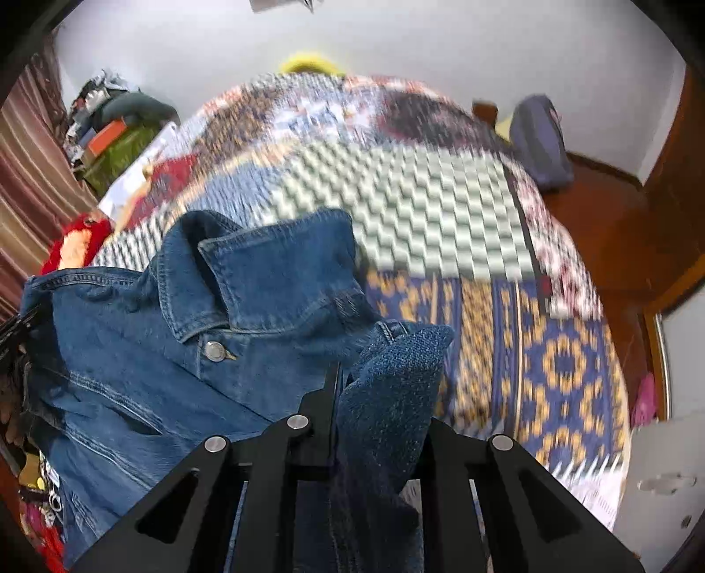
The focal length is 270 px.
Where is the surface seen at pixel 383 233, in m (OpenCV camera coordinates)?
(0.025, -0.059, 0.244)

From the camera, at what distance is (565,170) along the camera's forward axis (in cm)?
84.9

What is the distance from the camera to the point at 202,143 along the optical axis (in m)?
0.422

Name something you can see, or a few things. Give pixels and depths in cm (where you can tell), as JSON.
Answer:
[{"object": "wooden floor", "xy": [617, 229]}, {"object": "purple bag", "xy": [539, 141], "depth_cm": 83.6}, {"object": "jacket", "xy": [154, 352]}, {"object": "metal button", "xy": [215, 351], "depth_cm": 18.1}]

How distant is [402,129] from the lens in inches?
13.19

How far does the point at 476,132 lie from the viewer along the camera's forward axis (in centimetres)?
34.3

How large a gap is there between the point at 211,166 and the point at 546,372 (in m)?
0.540

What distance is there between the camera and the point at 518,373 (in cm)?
16.5

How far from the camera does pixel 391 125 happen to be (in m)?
0.343

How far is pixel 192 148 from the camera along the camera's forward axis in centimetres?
42.3

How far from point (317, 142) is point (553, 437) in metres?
0.397

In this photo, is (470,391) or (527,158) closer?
(470,391)

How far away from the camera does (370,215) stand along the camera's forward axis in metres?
0.254

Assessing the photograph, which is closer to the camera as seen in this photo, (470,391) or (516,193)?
(470,391)

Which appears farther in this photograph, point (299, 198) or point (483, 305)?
point (299, 198)

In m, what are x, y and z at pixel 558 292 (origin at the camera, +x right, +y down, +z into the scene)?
(0.176, -0.005, 0.186)

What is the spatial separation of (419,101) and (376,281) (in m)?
0.406

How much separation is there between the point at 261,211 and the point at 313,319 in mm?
143
